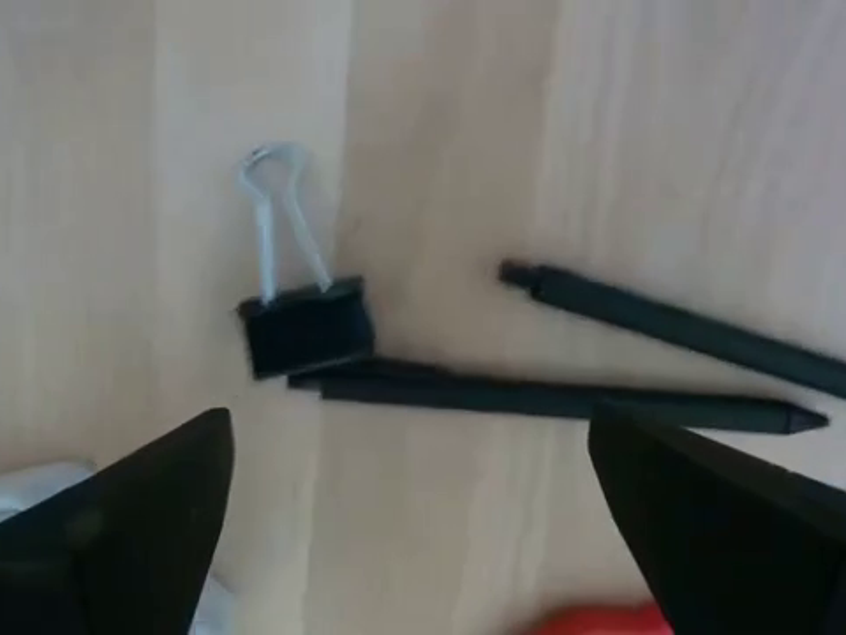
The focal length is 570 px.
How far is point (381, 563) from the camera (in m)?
0.173
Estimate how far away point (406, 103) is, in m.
0.138
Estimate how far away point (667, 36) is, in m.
0.132
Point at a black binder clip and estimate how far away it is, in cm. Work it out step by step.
Position in the image: (309, 328)
Edges: (265, 145), (317, 370)
Size in the image = sqrt((317 - 265)**2 + (370 - 145)**2) = 231 px
True size ~ 5.8 cm
Depth = focal length * true size / size in the image = 570 * 5.8 / 231 = 14.3 cm
